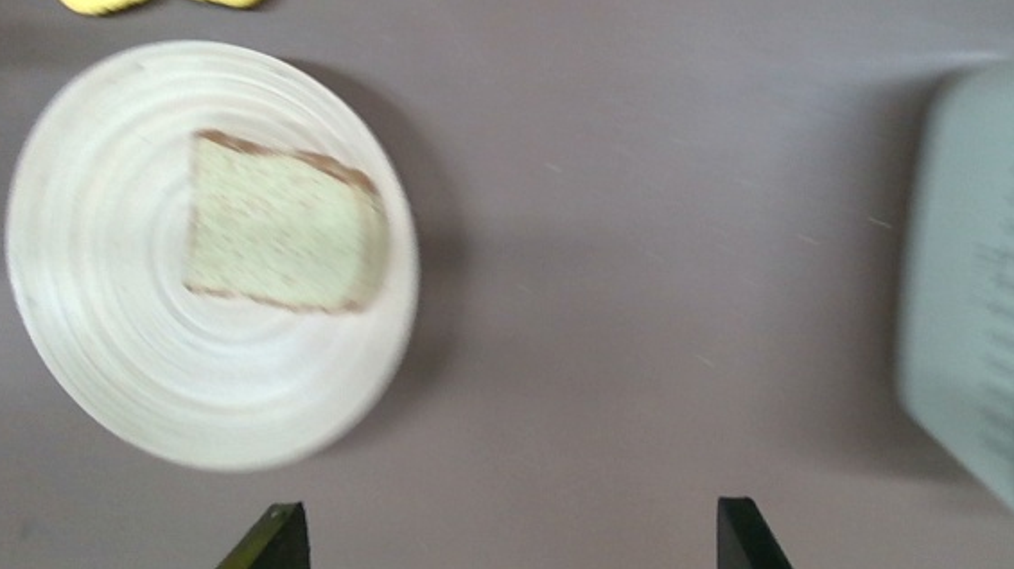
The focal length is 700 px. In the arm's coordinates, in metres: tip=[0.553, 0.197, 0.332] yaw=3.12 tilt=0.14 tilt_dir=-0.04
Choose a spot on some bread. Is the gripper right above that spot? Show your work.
Bread: at (289, 225)
Spot straight below the gripper: (603, 290)
Error right in the image: about -0.212 m
Error up in the image: about 0.049 m
Image right, in the arm's axes = (cos(yaw), sin(yaw)) = (cos(3.12), sin(3.12)) = (-1.000, 0.022)
Image up, in the arm's axes = (-sin(yaw), cos(yaw)) = (-0.022, -1.000)
Move = error right * image right + error up * image up = -0.212 * (-1.000, 0.022) + 0.049 * (-0.022, -1.000) = (0.211, -0.054) m
New position = tip + move = (0.553, 0.197) + (0.211, -0.054) = (0.764, 0.143) m
Distance to move = sqrt(0.211^2 + (-0.054)^2) = 0.218 m
Lined up (within 0.02 m)? 0.218 >= 0.02, so no
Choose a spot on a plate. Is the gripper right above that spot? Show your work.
Plate: at (214, 383)
Spot straight below the gripper: (603, 290)
Error right in the image: about -0.293 m
Error up in the image: about -0.070 m
Image right, in the arm's axes = (cos(yaw), sin(yaw)) = (cos(3.12), sin(3.12)) = (-1.000, 0.022)
Image up, in the arm's axes = (-sin(yaw), cos(yaw)) = (-0.022, -1.000)
Move = error right * image right + error up * image up = -0.293 * (-1.000, 0.022) + (-0.070) * (-0.022, -1.000) = (0.295, 0.064) m
New position = tip + move = (0.553, 0.197) + (0.295, 0.064) = (0.848, 0.261) m
Distance to move = sqrt(0.295^2 + 0.064^2) = 0.302 m
Lined up (within 0.02 m)? 0.302 >= 0.02, so no
